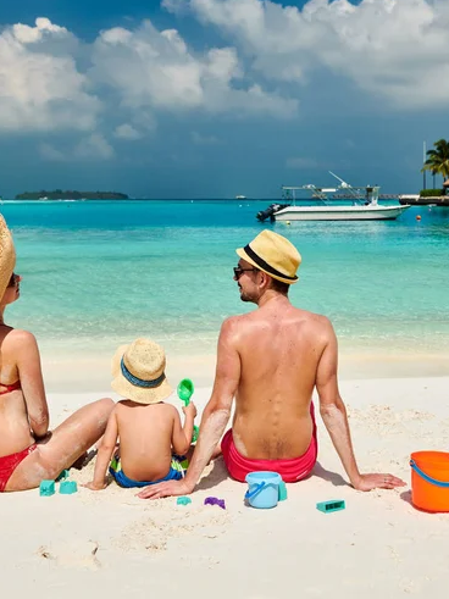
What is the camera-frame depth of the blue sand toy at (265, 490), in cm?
343.2
